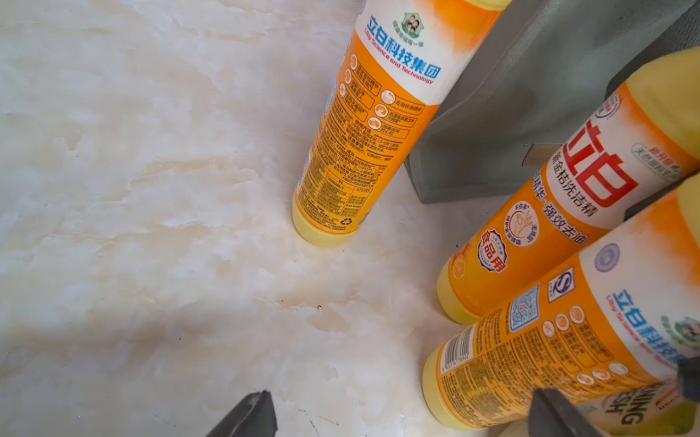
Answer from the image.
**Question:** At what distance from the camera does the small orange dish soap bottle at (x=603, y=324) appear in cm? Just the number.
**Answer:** 12.0

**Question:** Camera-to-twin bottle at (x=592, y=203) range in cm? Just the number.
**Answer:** 15.9

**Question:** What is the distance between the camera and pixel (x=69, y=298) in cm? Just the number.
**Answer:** 20.7

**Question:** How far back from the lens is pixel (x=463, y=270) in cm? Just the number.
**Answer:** 24.3

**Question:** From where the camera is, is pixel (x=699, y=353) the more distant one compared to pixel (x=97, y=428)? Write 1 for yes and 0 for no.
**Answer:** 0

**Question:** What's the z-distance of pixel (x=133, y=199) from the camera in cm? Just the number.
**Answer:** 24.3

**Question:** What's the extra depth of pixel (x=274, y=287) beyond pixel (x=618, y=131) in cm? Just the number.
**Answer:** 9.8

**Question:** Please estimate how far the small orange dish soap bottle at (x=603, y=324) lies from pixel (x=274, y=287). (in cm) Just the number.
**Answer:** 18.7

